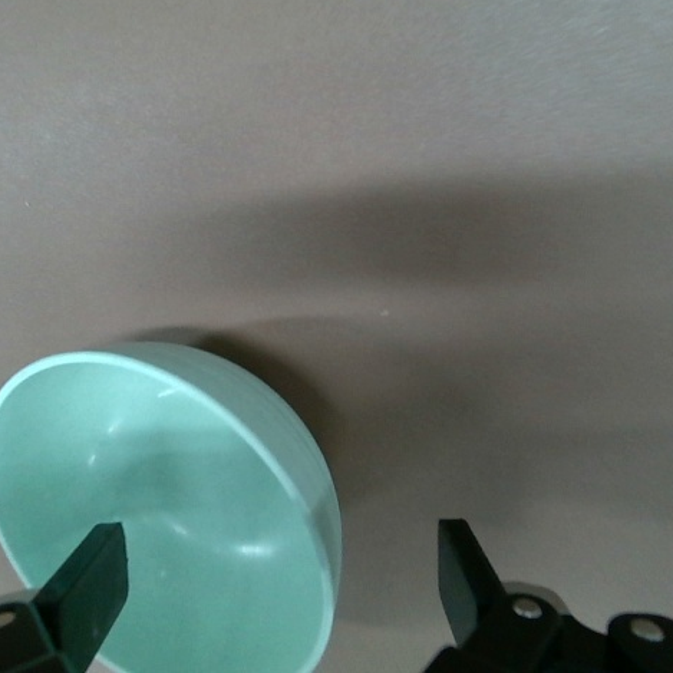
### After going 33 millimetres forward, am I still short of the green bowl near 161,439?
Yes.

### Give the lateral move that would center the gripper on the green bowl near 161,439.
Maybe 2.1 inches to the left.

